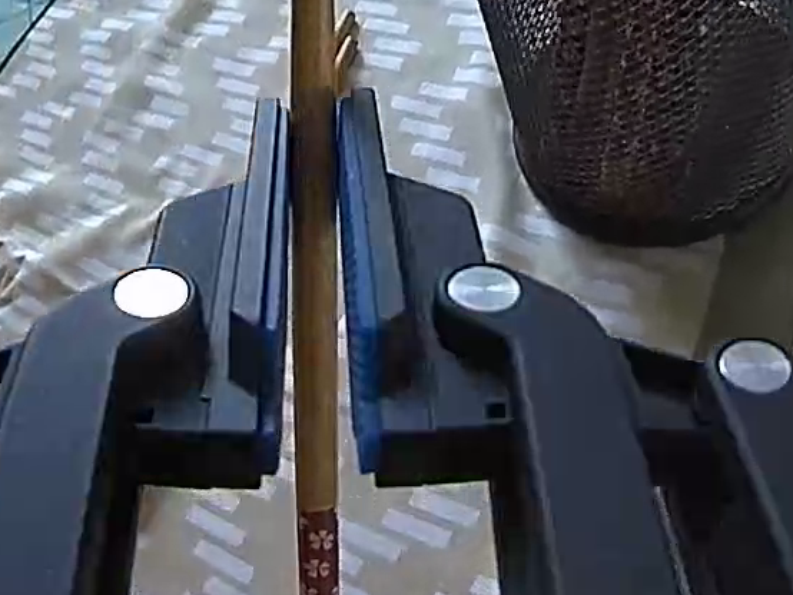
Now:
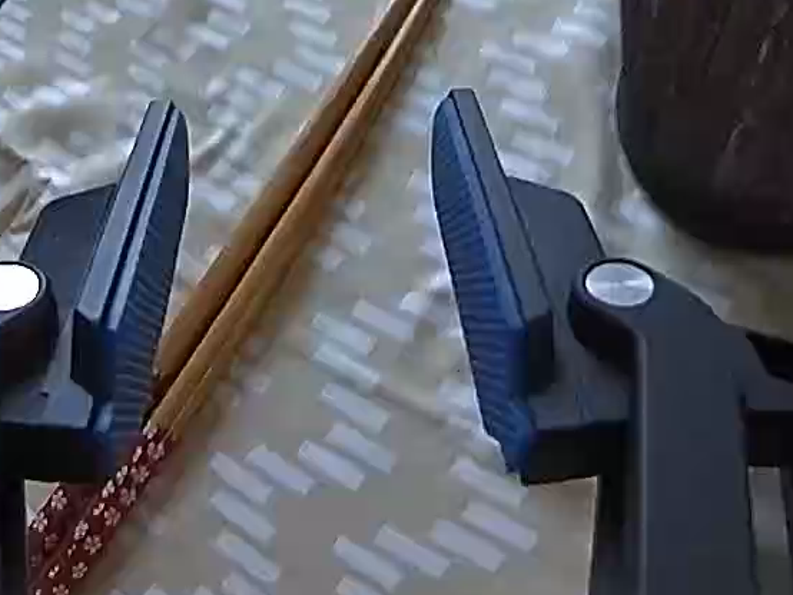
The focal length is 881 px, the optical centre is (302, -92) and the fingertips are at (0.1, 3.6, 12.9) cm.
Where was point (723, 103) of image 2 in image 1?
[594, 119]
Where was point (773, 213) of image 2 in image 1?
[659, 209]
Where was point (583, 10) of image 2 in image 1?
[479, 58]
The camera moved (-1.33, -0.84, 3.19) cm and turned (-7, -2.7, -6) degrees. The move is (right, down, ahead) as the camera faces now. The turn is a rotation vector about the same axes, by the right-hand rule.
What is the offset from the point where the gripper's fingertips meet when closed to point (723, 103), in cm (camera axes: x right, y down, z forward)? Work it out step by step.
Match in image 1: (594, 119)
Lens distortion: too large to triangulate
Depth ≈ 14.1 cm
Right of the camera ≈ 7.5 cm
Down from the camera ≈ 3.5 cm
From the fingertips = (right, down, depth) - fingertips = (7.5, 3.5, 14.1) - (0.1, 3.6, 12.9) = (7.4, -0.1, 1.2) cm
Would the fingertips close on that exact spot? no
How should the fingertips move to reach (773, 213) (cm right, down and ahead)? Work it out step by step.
Match in image 1: (659, 209)
Lens distortion: too large to triangulate
Depth ≈ 15.4 cm
Right of the camera ≈ 9.6 cm
Down from the camera ≈ 6.3 cm
From the fingertips = (right, down, depth) - fingertips = (9.6, 6.3, 15.4) - (0.1, 3.6, 12.9) = (9.5, 2.7, 2.5) cm
Would the fingertips close on that exact spot? no
